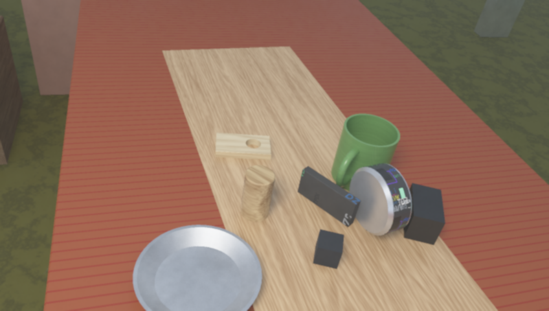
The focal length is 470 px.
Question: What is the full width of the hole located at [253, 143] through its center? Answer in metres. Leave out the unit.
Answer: 0.023

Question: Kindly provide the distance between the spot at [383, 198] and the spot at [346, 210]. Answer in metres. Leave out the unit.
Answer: 0.057

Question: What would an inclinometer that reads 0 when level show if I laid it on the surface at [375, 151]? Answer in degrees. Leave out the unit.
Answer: 90

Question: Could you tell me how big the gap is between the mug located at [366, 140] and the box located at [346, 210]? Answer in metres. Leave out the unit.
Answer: 0.009

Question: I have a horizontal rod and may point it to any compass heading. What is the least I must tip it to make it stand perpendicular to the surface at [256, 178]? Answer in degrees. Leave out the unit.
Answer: 90

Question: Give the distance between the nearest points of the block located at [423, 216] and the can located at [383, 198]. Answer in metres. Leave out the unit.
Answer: 0.010

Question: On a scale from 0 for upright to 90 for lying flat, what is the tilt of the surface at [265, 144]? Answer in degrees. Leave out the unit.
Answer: 90

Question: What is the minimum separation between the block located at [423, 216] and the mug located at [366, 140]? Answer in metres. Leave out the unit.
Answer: 0.038

